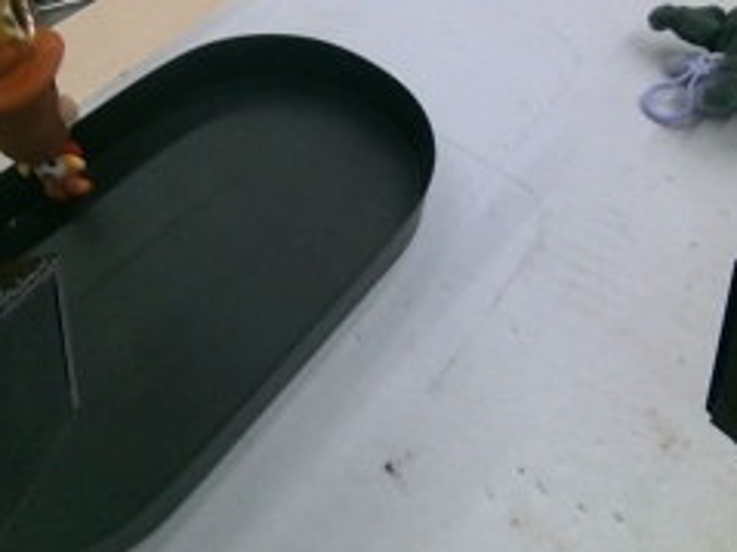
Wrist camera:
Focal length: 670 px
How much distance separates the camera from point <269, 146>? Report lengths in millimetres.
346 mm
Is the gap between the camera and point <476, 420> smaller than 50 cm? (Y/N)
Y
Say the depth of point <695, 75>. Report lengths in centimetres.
39.0 cm
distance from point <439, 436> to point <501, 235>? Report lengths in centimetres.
10.9 cm
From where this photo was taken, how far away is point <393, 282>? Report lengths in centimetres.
31.2 cm
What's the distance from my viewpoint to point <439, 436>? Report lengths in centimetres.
27.5 cm
